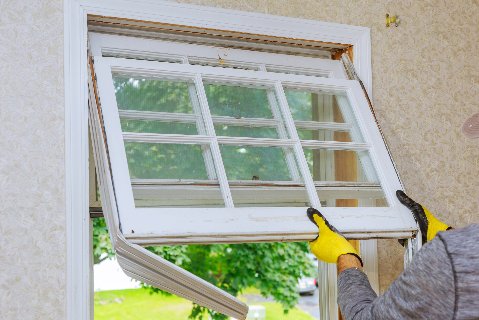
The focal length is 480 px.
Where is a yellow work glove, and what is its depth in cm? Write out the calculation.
Pixel: (328, 240)
Opposite edges: (307, 210), (361, 266)
Apparent span = √((361 − 307)² + (266 − 210)²) = 78 px
Physical span ≈ 20.3 cm
Depth = focal length × physical span ÷ apparent span = 480 × 20.3 ÷ 78 = 124.9 cm
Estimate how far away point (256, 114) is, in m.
1.51
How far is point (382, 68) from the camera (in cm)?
174.0
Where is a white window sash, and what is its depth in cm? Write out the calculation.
Pixel: (247, 217)
Opposite edges: (108, 138), (410, 214)
Apparent span = √((410 − 108)² + (214 − 138)²) = 311 px
Physical span ≈ 87.0 cm
Depth = focal length × physical span ÷ apparent span = 480 × 87.0 ÷ 311 = 134.3 cm
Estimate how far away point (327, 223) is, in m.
1.30
